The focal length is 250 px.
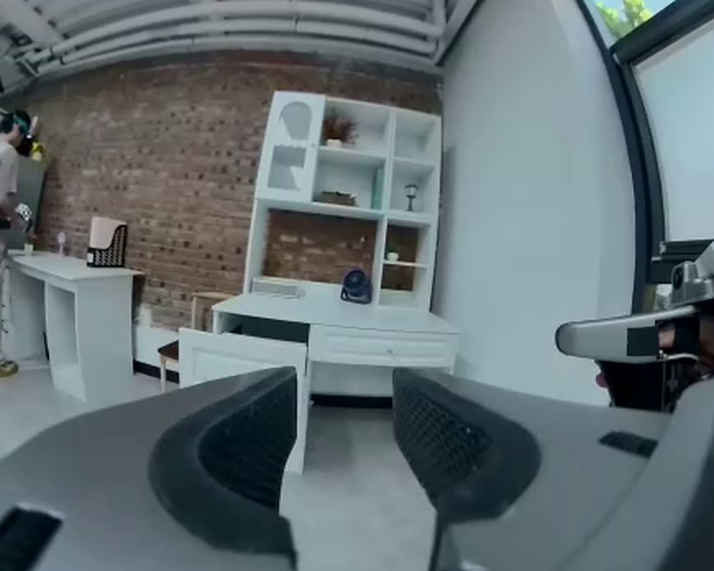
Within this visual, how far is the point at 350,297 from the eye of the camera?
145.4 centimetres

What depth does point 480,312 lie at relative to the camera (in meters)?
1.203

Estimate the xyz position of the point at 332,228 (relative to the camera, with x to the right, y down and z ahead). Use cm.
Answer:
(-16.0, -36.7, 157.1)

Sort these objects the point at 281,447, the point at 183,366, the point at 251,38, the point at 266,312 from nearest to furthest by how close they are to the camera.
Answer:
the point at 281,447, the point at 183,366, the point at 266,312, the point at 251,38

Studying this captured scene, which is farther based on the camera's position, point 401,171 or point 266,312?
point 401,171

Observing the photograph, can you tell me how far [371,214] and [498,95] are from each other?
980 mm

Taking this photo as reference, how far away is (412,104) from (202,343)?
6.553ft

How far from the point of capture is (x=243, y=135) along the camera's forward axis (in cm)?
140.8

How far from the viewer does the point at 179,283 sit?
146.6 centimetres

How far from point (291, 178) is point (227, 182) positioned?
1.884 feet

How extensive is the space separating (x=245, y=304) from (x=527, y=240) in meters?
1.233

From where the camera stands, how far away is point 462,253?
139.2 centimetres

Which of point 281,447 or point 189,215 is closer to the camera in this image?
point 281,447

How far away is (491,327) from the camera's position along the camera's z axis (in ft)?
3.652

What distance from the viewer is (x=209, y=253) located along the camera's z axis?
58.13 inches

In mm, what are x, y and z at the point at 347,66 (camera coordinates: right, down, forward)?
(-62, -1663, 1450)

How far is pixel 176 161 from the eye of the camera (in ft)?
4.441

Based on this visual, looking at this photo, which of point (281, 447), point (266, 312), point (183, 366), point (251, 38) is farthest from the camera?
point (251, 38)

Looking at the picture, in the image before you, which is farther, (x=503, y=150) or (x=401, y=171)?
(x=401, y=171)

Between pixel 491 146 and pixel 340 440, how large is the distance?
5.892ft

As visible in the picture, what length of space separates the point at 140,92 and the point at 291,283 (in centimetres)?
202.3

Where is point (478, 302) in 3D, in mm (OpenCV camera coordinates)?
(625, 100, 1225)

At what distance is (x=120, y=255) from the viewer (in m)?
1.323
